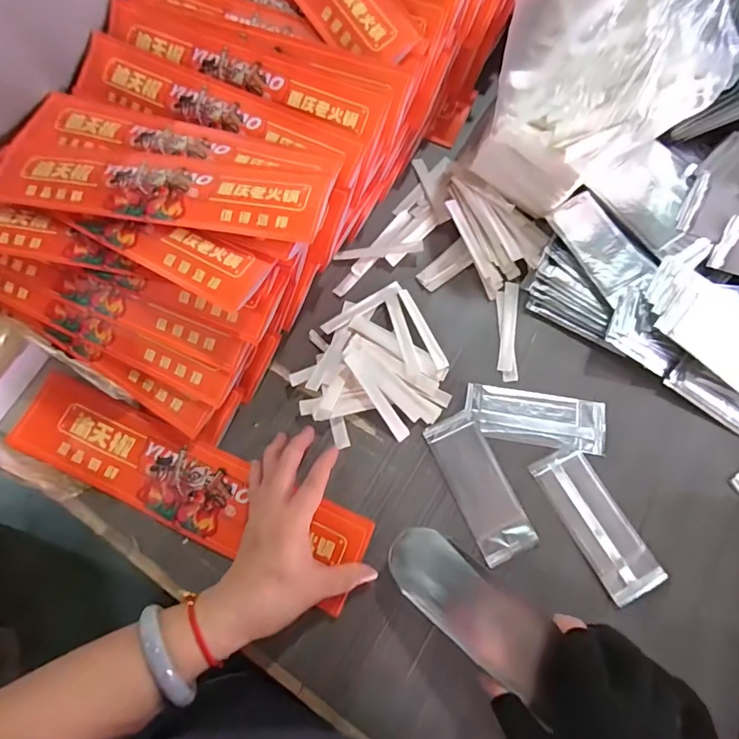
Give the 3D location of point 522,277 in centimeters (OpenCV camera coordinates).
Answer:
(15.2, -9.4, 46.8)

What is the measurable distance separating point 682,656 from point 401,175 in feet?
1.633

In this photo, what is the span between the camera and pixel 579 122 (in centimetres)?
39.1

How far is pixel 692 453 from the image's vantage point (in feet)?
1.406

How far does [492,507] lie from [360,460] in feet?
0.399

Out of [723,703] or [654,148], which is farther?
[654,148]

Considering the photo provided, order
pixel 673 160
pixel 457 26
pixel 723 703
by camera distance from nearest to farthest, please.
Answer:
pixel 723 703 < pixel 457 26 < pixel 673 160

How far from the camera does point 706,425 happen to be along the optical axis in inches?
16.97

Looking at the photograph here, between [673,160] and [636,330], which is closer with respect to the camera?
[636,330]

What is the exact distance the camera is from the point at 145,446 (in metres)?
0.434

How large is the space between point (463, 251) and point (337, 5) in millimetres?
261

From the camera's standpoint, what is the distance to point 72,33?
460 mm

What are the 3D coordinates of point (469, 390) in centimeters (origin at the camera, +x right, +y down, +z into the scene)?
(9.3, 1.7, 44.1)

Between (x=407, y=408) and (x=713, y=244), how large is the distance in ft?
1.058

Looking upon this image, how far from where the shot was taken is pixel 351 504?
1.386 ft

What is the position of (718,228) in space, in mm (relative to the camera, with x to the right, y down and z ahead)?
(322, -133, 434)

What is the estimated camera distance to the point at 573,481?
1.379ft

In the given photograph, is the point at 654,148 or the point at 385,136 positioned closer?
the point at 385,136

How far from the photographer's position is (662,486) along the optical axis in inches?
16.61

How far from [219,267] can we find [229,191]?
0.070 m

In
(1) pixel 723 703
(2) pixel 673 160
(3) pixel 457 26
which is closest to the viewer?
(1) pixel 723 703

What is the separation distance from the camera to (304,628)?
1.297ft

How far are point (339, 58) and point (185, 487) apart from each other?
0.421 meters
